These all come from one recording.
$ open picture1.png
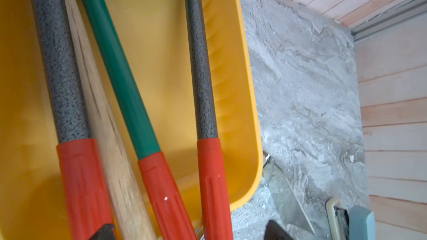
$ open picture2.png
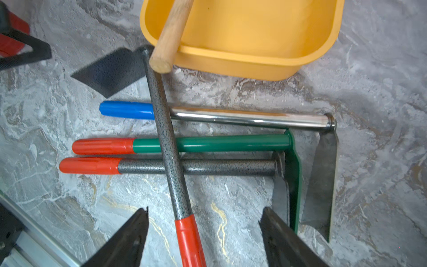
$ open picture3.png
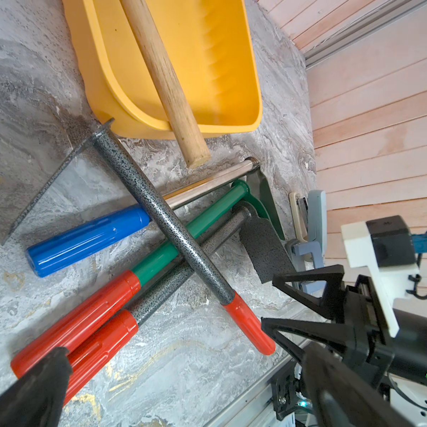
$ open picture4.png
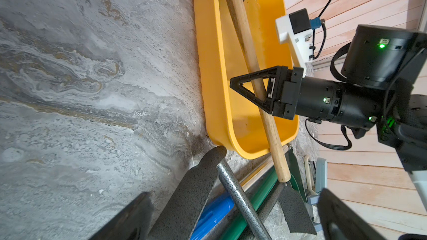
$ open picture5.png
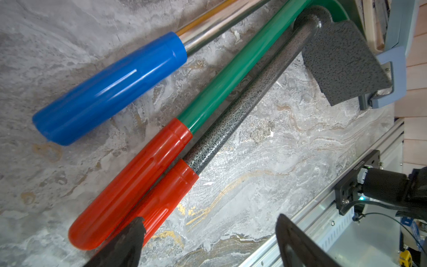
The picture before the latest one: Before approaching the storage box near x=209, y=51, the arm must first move 36 mm to the left and 38 mm up.
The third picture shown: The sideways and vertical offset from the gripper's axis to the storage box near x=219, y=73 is 52 mm to the right and 108 mm up.
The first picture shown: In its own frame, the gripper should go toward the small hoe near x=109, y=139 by 62 mm to the left and 14 mm up.
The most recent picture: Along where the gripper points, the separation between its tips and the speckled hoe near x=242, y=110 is 84 mm.
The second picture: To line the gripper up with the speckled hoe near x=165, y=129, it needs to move 55 mm to the left.
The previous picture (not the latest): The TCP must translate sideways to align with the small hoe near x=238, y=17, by 7 mm to the right.
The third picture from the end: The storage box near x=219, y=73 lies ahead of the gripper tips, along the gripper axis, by 357 mm.
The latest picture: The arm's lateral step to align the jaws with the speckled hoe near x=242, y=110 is 34 mm to the right.
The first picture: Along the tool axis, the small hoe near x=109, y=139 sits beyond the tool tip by 61 mm.
